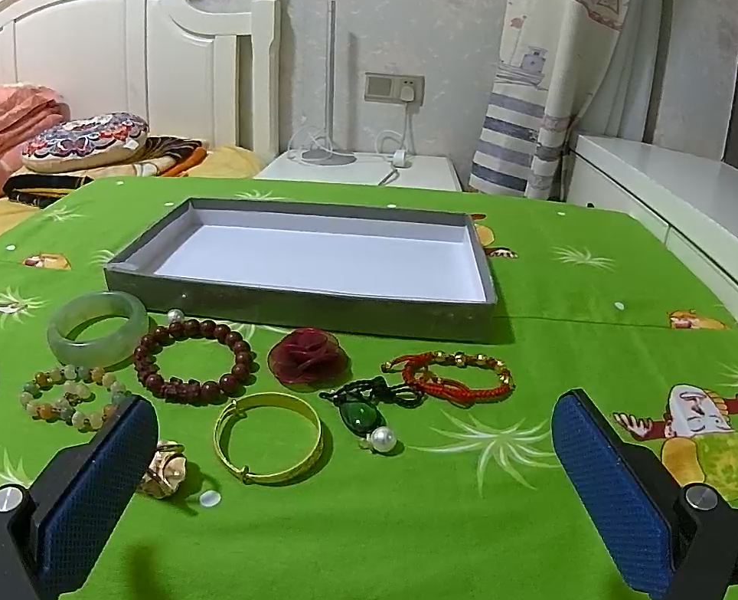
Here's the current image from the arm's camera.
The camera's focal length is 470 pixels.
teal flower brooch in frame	0
red rose brooch (x, y)	(309,356)
the green pendant depth from viewpoint	0.26 m
closer to camera (the spot at pixel (346,437) vs the spot at pixel (510,104))	the spot at pixel (346,437)
